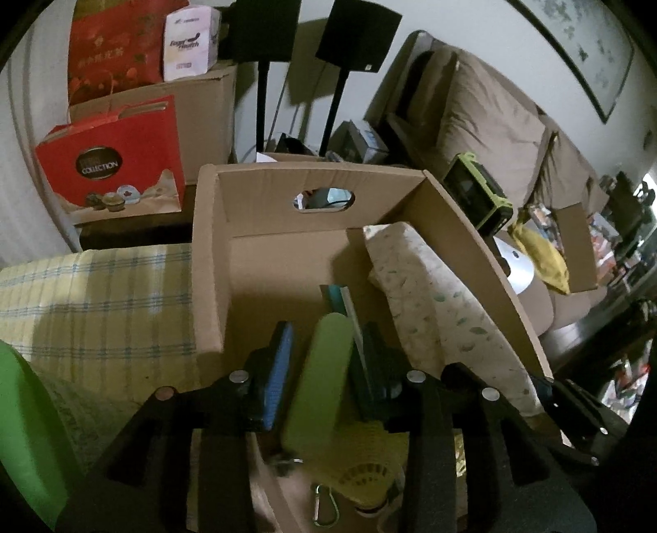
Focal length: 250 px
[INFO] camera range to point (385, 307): 24.4 cm
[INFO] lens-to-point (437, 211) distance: 24.2 cm
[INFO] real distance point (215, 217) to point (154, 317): 11.3 cm
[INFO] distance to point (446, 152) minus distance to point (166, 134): 28.8 cm
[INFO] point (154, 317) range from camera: 18.3 cm
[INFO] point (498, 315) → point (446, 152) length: 59.8 cm
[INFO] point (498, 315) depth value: 18.5 cm
